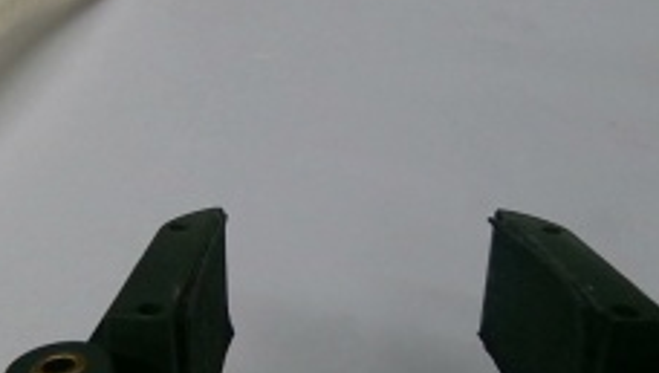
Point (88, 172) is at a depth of 20.8 centimetres.
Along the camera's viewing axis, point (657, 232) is 16.8 centimetres out.
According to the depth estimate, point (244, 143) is 21.0 centimetres from the camera.
